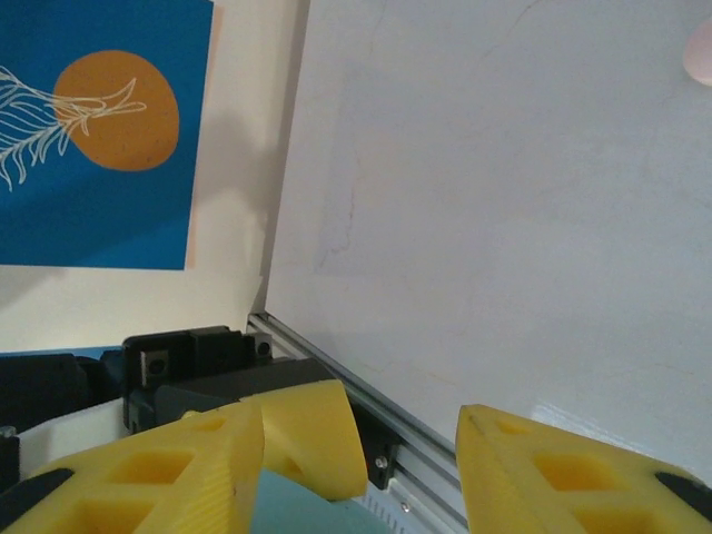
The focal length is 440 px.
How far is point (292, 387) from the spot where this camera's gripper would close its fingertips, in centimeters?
4.5

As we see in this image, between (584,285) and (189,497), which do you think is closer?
(189,497)

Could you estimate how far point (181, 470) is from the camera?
0.229 ft

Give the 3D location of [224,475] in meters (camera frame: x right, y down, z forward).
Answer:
(-0.020, 0.033, 0.069)

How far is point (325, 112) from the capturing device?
0.63 m

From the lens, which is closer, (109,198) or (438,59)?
(438,59)

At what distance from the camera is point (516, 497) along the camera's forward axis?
61 millimetres

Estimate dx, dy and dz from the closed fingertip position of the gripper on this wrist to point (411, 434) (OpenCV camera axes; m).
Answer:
(0.062, 0.149, 0.377)

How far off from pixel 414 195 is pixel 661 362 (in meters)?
0.28

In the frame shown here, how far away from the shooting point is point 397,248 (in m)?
0.50

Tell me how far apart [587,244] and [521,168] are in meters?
0.09

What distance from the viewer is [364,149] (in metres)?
0.55

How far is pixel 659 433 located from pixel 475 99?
1.032 ft

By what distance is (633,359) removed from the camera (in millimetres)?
303

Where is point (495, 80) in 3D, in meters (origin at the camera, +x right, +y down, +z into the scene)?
(0.133, -0.171, 0.402)

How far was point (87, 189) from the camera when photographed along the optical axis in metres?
0.61

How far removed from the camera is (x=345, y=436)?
0.13 m

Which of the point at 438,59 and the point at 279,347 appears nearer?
the point at 438,59

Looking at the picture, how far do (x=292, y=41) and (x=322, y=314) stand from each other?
1.535ft

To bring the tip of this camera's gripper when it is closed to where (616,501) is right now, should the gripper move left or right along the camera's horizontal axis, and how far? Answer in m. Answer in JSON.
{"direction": "right", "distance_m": 0.033}

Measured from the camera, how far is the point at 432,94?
0.47 metres

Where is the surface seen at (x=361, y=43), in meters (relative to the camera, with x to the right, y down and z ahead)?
(0.011, -0.290, 0.568)

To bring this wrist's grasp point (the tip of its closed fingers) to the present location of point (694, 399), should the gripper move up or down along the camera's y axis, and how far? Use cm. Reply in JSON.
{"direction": "down", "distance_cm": 5.2}

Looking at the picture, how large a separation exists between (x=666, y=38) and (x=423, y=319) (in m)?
0.30

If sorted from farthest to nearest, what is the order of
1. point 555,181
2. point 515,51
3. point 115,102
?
point 115,102
point 515,51
point 555,181

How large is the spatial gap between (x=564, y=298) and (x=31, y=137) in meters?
0.65

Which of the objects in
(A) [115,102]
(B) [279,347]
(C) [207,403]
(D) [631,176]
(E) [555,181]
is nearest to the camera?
(C) [207,403]
